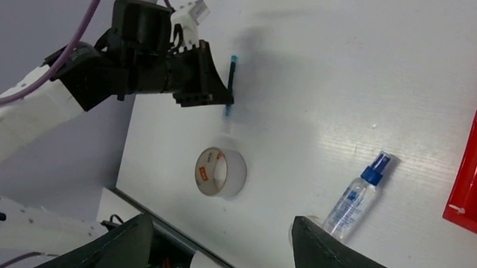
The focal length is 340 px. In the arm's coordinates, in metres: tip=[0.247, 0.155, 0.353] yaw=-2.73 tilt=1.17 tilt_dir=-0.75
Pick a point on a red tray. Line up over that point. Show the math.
Red tray: at (474, 208)
Spot straight below the gripper: (429, 224)
Error right in the picture: about 0.050 m
Error up in the picture: about 0.015 m
Picture right, in the arm's axes = (cos(yaw), sin(yaw)) = (cos(-2.73), sin(-2.73)) = (-0.916, -0.400)
Picture up, in the arm's axes = (-sin(yaw), cos(yaw)) = (0.400, -0.916)
Move = error right * picture right + error up * picture up = 0.050 * (-0.916, -0.400) + 0.015 * (0.400, -0.916) = (-0.040, -0.034) m
New position = tip + move = (0.247, 0.155) + (-0.040, -0.034) = (0.207, 0.121) m
Distance to move = sqrt((-0.040)^2 + (-0.034)^2) = 0.052 m
Lined up before moving (within 0.02 m)? 0.052 >= 0.02, so no
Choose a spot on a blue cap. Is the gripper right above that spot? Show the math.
Blue cap: at (372, 175)
Spot straight below the gripper: (429, 224)
Error right in the picture: about -0.054 m
Error up in the picture: about 0.059 m
Picture right, in the arm's axes = (cos(yaw), sin(yaw)) = (cos(-2.73), sin(-2.73)) = (-0.916, -0.400)
Picture up, in the arm's axes = (-sin(yaw), cos(yaw)) = (0.400, -0.916)
Move = error right * picture right + error up * picture up = -0.054 * (-0.916, -0.400) + 0.059 * (0.400, -0.916) = (0.073, -0.032) m
New position = tip + move = (0.247, 0.155) + (0.073, -0.032) = (0.320, 0.123) m
Distance to move = sqrt(0.073^2 + (-0.032)^2) = 0.080 m
Lined up (within 0.02 m)? 0.080 >= 0.02, so no
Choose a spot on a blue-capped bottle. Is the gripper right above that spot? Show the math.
Blue-capped bottle: at (354, 202)
Spot straight below the gripper: (429, 224)
Error right in the picture: about -0.087 m
Error up in the picture: about 0.029 m
Picture right, in the arm's axes = (cos(yaw), sin(yaw)) = (cos(-2.73), sin(-2.73)) = (-0.916, -0.400)
Picture up, in the arm's axes = (-sin(yaw), cos(yaw)) = (0.400, -0.916)
Move = error right * picture right + error up * picture up = -0.087 * (-0.916, -0.400) + 0.029 * (0.400, -0.916) = (0.091, 0.008) m
New position = tip + move = (0.247, 0.155) + (0.091, 0.008) = (0.338, 0.163) m
Distance to move = sqrt(0.091^2 + 0.008^2) = 0.091 m
Lined up (within 0.02 m)? 0.091 >= 0.02, so no
